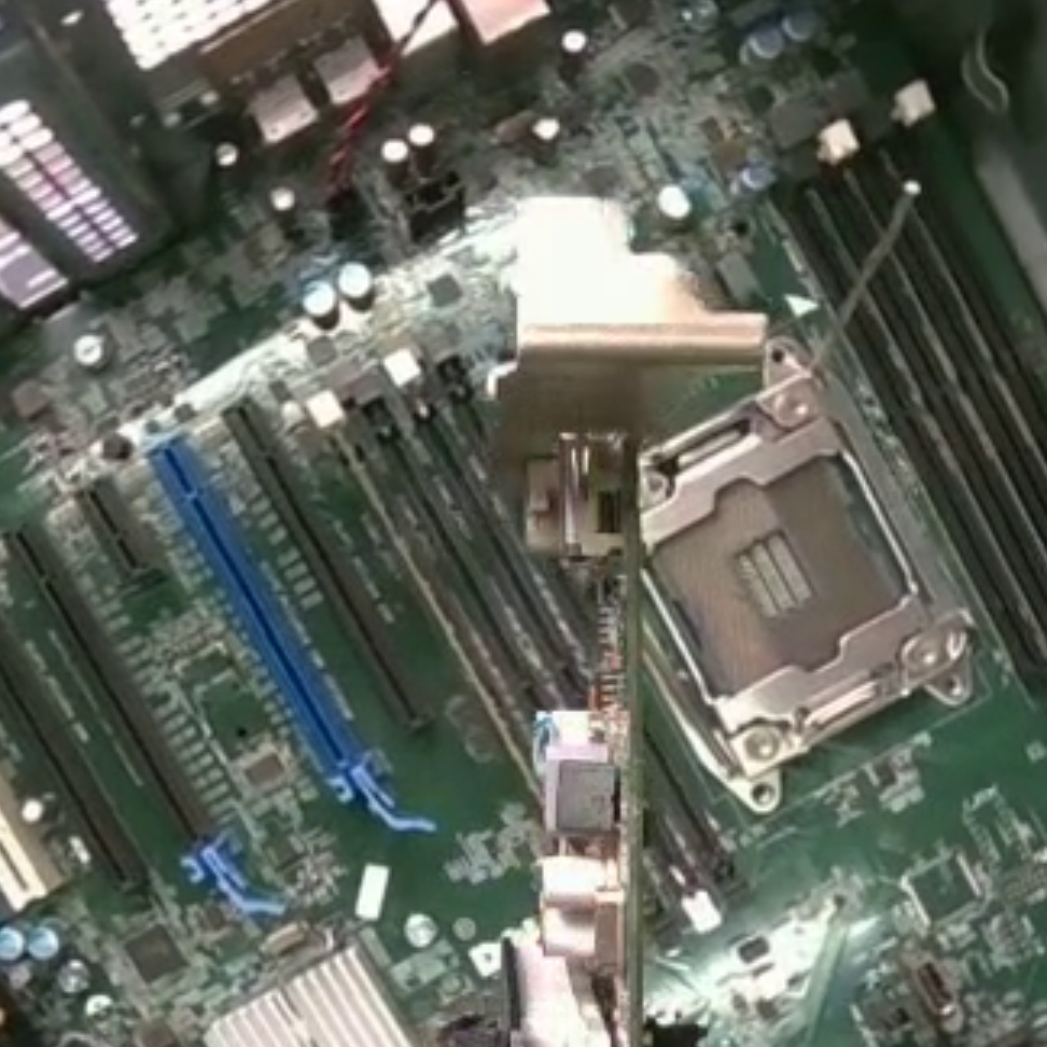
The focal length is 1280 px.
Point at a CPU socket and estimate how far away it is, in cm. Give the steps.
Location: (806, 602)
Edges: (692, 431), (858, 723)
Span in pixels = sqrt((858 - 692)**2 + (723 - 431)**2) = 336 px
Real span ~ 8.3 cm
Depth = focal length * real span / span in pixels = 1280 * 8.3 / 336 = 31.6 cm
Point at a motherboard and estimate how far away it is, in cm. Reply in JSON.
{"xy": [195, 651], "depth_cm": 31.3}
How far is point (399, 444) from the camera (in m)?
0.304
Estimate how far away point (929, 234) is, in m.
0.310
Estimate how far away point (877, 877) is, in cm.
32.3
